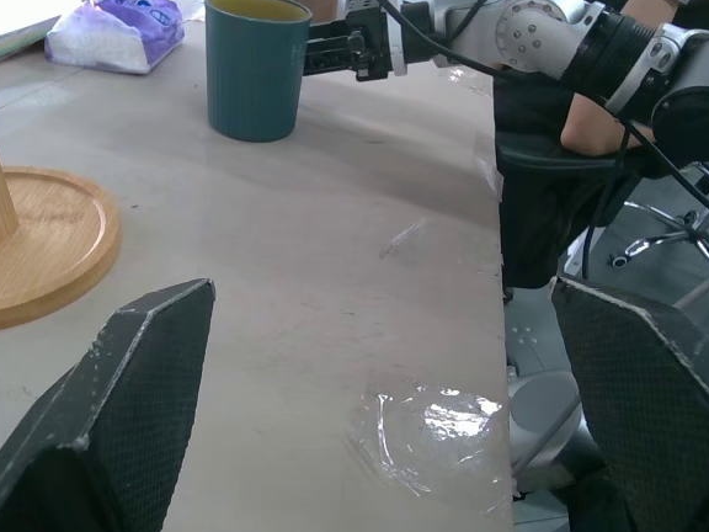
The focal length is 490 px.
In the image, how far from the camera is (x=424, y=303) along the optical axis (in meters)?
0.274

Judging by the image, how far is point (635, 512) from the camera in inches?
2.81

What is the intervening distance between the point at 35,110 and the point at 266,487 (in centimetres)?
34.0

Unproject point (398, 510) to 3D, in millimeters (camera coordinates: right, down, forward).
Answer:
(17, 93, 184)

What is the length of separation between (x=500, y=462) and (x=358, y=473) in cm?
6.4

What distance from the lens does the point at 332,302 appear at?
26.1cm

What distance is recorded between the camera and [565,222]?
84.3 cm

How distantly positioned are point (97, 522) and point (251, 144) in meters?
0.342

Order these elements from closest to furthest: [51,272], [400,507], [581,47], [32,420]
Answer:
[32,420] → [400,507] → [51,272] → [581,47]

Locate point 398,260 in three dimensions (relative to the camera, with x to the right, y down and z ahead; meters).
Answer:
(0.027, -0.003, 0.299)

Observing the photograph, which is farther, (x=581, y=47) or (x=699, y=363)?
(x=581, y=47)

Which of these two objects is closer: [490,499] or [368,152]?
[490,499]

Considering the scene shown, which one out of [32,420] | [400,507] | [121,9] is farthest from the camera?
[121,9]

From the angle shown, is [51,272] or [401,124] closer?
[51,272]

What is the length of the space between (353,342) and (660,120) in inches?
10.18

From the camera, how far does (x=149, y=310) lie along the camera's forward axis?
7.4 centimetres

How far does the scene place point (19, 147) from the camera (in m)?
0.317

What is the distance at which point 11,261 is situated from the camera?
0.739 feet

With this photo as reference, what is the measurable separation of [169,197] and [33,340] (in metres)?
0.124

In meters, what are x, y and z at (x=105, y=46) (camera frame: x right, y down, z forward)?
(-0.221, -0.195, 0.419)

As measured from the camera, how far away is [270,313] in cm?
24.6

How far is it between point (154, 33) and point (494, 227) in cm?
35.2

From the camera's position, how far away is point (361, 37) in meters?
0.387
